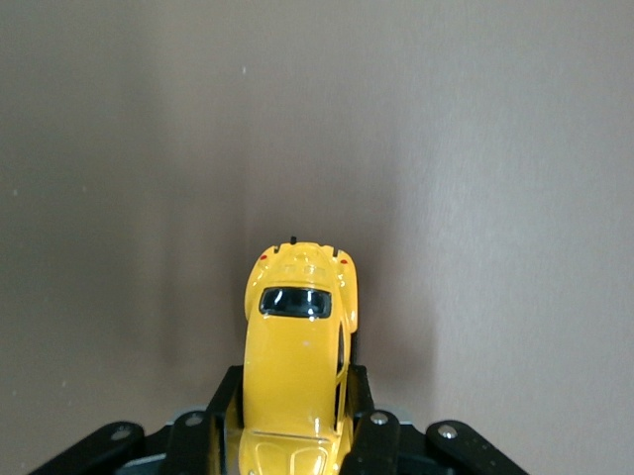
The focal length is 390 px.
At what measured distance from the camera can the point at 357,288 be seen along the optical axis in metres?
0.166

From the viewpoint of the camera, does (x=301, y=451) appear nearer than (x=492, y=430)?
Yes

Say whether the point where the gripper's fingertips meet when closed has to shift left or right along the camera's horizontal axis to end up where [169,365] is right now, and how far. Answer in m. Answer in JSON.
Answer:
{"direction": "left", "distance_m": 0.059}

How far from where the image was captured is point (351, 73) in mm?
163

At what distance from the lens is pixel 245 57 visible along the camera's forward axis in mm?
168

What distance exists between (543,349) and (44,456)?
23.8 centimetres

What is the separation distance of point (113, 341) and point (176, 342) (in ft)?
0.105

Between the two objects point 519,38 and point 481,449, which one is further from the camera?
point 519,38

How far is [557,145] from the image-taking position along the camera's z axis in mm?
154

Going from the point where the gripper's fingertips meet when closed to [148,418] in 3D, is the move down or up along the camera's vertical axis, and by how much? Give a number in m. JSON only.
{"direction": "down", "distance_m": 0.021}

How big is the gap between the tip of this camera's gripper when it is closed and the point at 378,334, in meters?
0.042

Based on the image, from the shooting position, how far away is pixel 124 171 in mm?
176

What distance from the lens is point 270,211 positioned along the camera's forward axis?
6.66 inches

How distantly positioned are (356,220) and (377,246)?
0.015 metres

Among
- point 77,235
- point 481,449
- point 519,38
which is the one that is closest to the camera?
point 481,449

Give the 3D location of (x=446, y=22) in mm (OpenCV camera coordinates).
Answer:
(52, -91, 157)

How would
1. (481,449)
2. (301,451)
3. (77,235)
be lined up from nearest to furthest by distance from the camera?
(481,449) < (301,451) < (77,235)

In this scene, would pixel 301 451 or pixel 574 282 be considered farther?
pixel 574 282

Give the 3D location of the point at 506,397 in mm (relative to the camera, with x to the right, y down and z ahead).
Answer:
(79, 66, 161)

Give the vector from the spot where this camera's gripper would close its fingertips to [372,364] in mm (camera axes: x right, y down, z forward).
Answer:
(33, -9, 3)

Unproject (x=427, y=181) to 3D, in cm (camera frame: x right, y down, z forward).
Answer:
(4.5, -2.5, 16.1)

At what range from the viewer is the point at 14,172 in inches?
7.20

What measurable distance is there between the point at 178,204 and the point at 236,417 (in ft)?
0.309

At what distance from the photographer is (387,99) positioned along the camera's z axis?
0.161 meters

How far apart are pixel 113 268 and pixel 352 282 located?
0.372 feet

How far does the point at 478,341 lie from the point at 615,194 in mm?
80

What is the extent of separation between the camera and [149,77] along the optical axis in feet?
0.569
